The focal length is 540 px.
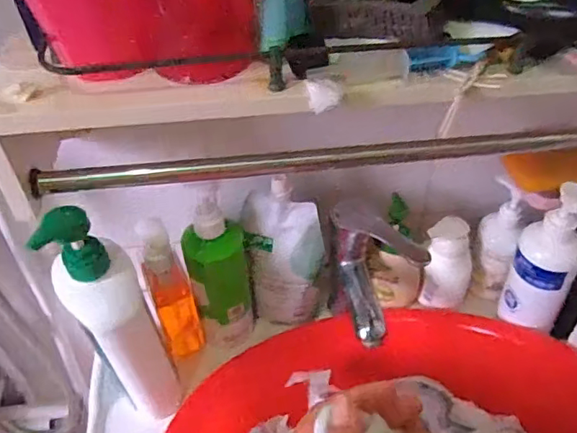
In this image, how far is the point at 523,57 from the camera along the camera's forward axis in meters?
0.40

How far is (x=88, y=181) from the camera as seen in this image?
451mm

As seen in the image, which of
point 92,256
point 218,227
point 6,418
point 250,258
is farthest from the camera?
point 6,418

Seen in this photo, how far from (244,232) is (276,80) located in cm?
22.8

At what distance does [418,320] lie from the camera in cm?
62.9

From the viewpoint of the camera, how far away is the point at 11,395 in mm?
740

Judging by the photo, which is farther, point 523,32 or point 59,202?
point 59,202

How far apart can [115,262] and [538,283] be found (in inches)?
16.46

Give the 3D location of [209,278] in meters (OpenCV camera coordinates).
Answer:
(-0.082, 0.065, 0.570)

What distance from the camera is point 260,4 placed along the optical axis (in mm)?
380

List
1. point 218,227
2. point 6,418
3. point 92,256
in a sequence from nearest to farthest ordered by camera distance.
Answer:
point 92,256 < point 218,227 < point 6,418

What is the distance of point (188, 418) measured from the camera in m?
0.50

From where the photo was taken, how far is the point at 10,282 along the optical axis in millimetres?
611

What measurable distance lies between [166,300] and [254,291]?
98 millimetres

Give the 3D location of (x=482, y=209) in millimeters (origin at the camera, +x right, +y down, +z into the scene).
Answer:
(228, -8, 618)

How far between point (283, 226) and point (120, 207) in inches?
7.45

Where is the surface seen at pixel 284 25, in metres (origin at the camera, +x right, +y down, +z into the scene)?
(-0.003, -0.139, 0.385)

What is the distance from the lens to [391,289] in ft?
2.12

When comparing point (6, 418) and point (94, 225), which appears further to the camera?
point (6, 418)

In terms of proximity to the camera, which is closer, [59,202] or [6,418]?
[59,202]

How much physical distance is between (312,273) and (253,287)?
0.07 meters

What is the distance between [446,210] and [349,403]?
0.38m

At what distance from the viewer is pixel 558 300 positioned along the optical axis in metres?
0.55
